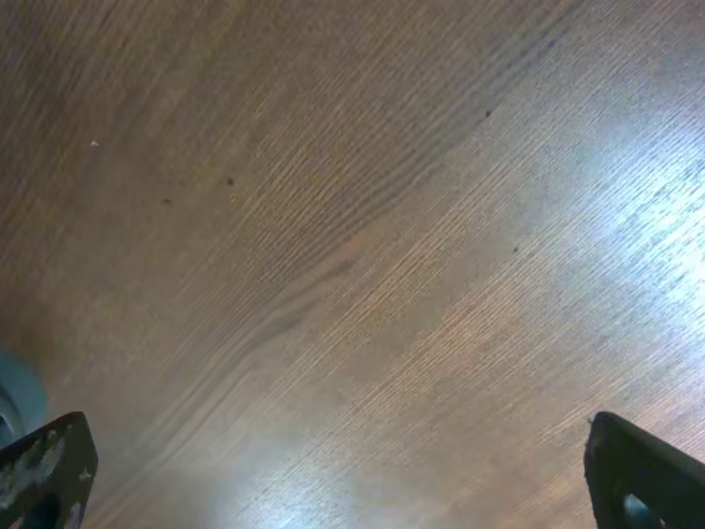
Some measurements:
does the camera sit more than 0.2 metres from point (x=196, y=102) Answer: Yes.
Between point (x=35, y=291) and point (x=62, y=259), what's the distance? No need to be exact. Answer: That's roughly 0.03 metres.
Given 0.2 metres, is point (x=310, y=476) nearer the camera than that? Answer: No.
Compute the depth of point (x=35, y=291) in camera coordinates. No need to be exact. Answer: That's 0.31 metres.
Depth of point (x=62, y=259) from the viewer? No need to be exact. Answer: The camera is 0.30 metres from point (x=62, y=259).
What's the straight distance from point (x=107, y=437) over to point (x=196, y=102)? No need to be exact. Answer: That's roughly 0.25 metres.
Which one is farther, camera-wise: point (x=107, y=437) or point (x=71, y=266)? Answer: Point (x=107, y=437) is further.
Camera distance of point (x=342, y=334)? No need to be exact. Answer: Roughly 0.31 metres.
